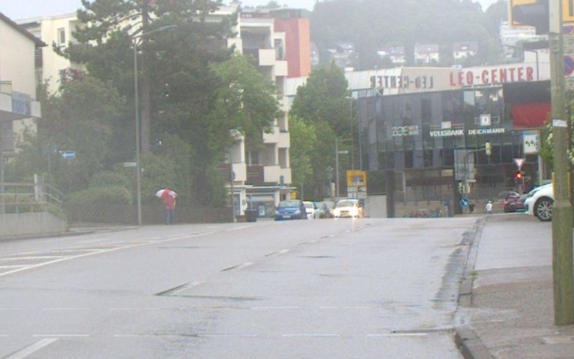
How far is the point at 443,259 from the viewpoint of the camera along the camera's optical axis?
1186 inches

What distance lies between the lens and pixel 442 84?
3041 centimetres

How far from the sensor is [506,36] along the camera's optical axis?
30224 mm

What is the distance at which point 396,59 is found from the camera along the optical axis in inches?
1195

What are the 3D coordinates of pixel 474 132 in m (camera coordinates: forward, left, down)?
(30.27, -2.30, -0.57)

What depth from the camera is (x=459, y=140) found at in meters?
30.3

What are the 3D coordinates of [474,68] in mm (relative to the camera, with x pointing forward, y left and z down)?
(30265, -2296, -1352)

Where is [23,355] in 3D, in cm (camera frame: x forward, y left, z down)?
(1881, 203, 134)

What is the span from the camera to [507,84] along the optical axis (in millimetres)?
30249

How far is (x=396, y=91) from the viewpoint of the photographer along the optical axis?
3043 cm

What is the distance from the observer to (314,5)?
1193 inches

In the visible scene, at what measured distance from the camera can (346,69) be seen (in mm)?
30338
